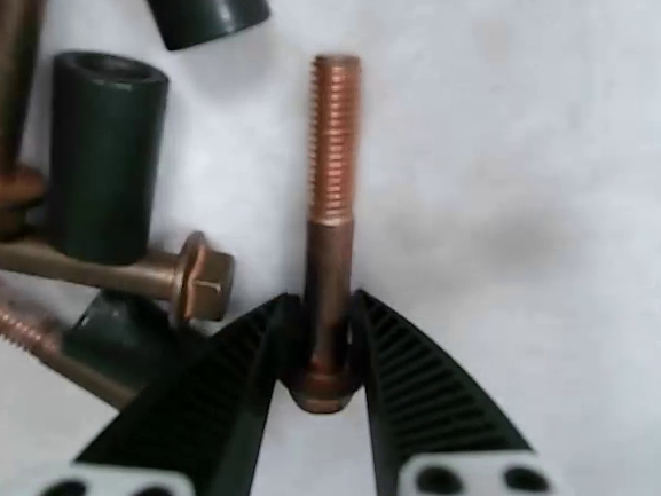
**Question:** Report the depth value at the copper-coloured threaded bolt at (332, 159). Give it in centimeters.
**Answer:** The camera is 10.8cm from the copper-coloured threaded bolt at (332, 159).

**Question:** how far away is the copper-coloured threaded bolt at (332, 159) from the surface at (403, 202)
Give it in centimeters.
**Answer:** Straight line: 2.0cm.

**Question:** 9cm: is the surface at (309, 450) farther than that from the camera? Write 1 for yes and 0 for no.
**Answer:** 1

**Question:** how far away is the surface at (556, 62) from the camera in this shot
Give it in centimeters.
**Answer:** Estimated at 10.1cm.

